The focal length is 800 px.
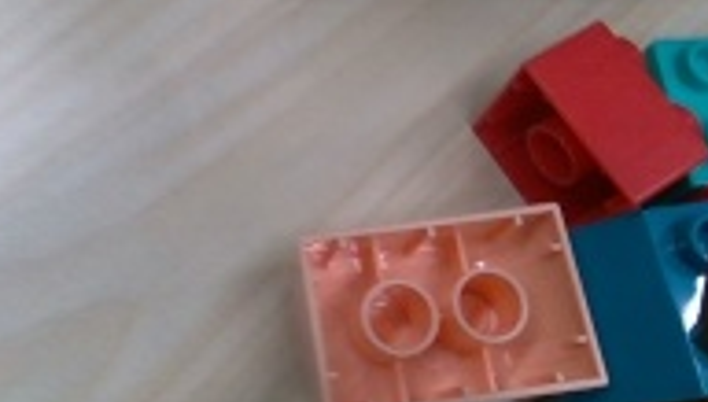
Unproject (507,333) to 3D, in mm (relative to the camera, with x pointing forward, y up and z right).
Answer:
(144, -22, 25)

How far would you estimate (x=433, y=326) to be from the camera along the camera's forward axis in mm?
143

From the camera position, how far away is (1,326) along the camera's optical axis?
15.1 centimetres

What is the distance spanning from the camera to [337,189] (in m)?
0.171

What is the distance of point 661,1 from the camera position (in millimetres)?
197

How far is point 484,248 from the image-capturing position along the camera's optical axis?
0.152 meters

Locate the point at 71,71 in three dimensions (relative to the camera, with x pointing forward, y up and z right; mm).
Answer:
(169, 28, -62)

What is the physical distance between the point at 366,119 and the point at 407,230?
0.039 metres

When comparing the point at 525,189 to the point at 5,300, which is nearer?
the point at 5,300

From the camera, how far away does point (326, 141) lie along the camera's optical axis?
17.3 centimetres

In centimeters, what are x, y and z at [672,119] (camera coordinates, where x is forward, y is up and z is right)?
(15.2, 1.5, 5.6)

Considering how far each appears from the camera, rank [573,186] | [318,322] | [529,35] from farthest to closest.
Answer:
[529,35] → [573,186] → [318,322]

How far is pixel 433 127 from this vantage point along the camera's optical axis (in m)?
0.178

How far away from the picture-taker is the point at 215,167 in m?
0.168

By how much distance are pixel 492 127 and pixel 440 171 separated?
0.046 ft

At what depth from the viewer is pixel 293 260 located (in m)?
0.165

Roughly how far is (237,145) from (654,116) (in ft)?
0.264

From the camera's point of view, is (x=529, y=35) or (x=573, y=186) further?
(x=529, y=35)

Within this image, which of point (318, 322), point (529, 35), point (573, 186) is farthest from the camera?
point (529, 35)

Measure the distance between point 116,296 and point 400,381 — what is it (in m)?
0.058

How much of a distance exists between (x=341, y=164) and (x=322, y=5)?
0.039 metres

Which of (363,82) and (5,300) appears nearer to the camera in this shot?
(5,300)

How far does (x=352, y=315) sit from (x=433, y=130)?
53 mm
